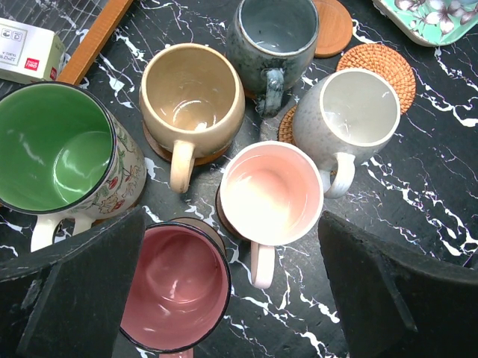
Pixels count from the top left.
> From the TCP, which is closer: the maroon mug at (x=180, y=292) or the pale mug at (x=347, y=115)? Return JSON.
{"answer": "maroon mug"}
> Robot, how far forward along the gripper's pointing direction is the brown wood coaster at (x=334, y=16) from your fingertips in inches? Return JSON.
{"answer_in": 13.0}
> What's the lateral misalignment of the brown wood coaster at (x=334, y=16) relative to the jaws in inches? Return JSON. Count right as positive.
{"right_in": 5.2}
